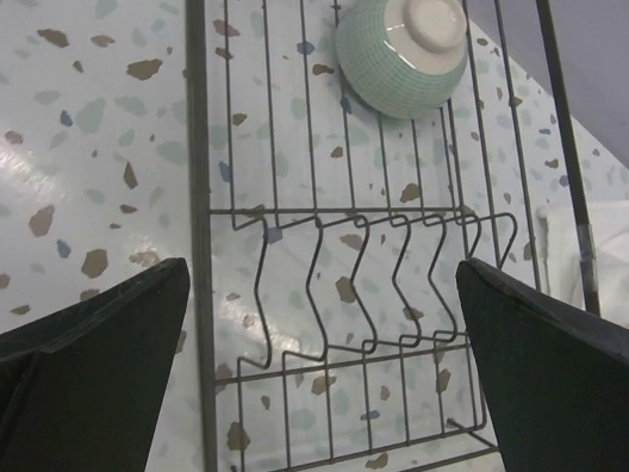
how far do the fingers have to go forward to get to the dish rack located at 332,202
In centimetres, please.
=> Around 16.1 cm.
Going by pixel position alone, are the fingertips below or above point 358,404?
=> Above.
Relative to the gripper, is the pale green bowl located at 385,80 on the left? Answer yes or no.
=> No.
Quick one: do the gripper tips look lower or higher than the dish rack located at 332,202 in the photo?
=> Lower.
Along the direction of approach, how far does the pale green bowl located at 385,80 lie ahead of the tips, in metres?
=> Around 0.213 m.
